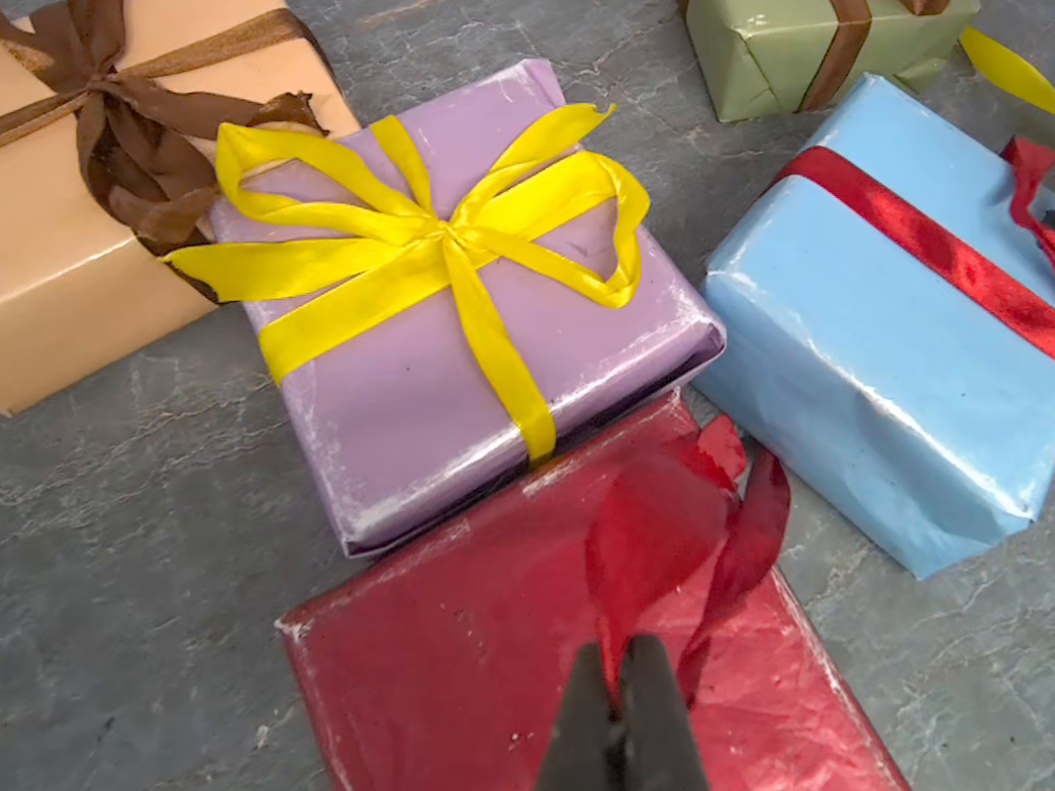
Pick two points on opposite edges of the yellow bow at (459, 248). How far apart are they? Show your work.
Real size ≈ 14.7 cm
Edges: (217, 171), (628, 302)
Size in pixels = √((628 − 217)² + (302 − 171)²) = 431 px
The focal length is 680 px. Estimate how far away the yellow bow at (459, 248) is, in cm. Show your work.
Distance = focal length × real size ÷ size in pixels = 680 × 14.7 ÷ 431 = 23.2 cm
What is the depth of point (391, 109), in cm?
36.1
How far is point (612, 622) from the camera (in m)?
0.167
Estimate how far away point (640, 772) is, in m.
0.069
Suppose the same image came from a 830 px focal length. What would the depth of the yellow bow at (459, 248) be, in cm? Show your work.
Distance = focal length × real size ÷ size in pixels = 830 × 14.7 ÷ 431 = 28.3 cm
